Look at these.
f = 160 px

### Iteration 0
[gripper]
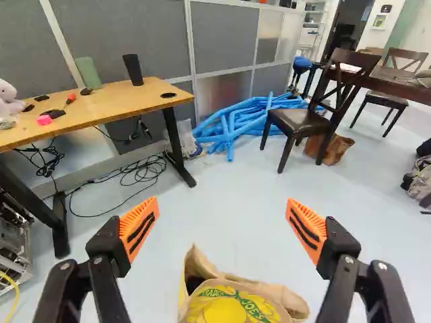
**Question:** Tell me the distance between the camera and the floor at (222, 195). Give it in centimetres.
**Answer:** 126.8 cm


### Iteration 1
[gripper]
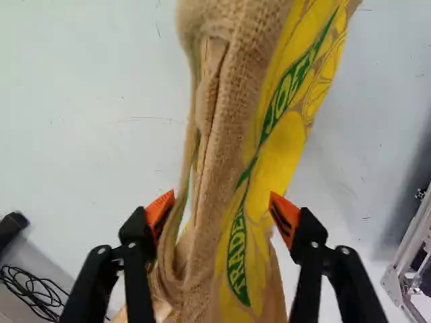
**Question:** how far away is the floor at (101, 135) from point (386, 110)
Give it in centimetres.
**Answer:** 61.4 cm

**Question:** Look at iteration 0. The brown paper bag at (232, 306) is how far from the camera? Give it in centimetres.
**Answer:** 63.4 cm

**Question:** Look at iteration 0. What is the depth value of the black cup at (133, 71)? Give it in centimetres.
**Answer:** 97.4 cm

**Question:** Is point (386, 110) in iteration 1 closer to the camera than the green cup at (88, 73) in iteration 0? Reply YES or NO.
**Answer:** YES

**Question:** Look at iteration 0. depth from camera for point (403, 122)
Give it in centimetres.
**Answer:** 241.7 cm

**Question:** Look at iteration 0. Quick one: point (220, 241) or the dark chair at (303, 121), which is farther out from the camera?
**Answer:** the dark chair at (303, 121)

